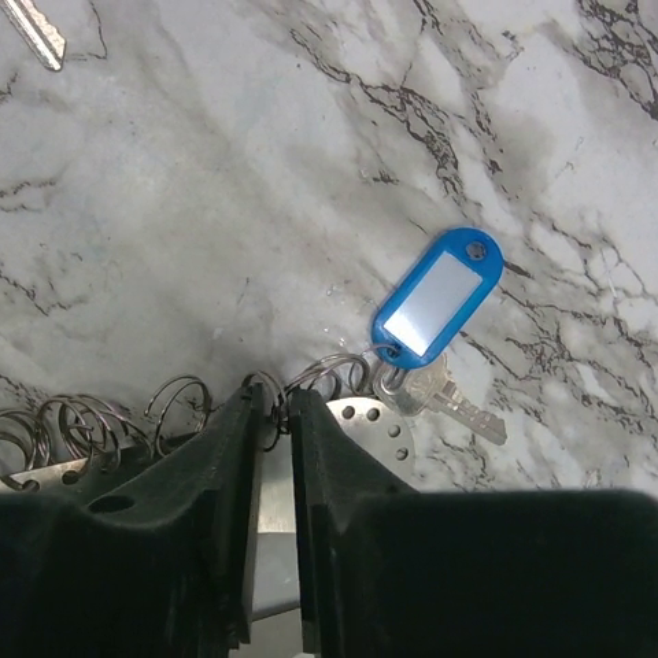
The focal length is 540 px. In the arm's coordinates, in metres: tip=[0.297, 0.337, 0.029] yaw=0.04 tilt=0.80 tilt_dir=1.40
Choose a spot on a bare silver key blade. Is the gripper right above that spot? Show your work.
Bare silver key blade: pixel (33, 30)
Where the gripper would land: (272, 394)
Error right in the picture ≈ -0.060 m
Error up in the picture ≈ 0.098 m
Picture right, in the arm's axes = (cos(yaw), sin(yaw)) = (cos(0.04), sin(0.04)) = (0.999, 0.040)
Picture up, in the arm's axes = (-sin(yaw), cos(yaw)) = (-0.040, 0.999)
Move = error right * picture right + error up * picture up = -0.060 * (0.999, 0.040) + 0.098 * (-0.040, 0.999) = (-0.064, 0.096) m
Goal = tip + move = (0.297, 0.337) + (-0.064, 0.096) = (0.233, 0.433) m
Distance to move = sqrt((-0.064)^2 + 0.096^2) = 0.115 m
Lined up (within 0.02 m)? 0.115 >= 0.02, so no
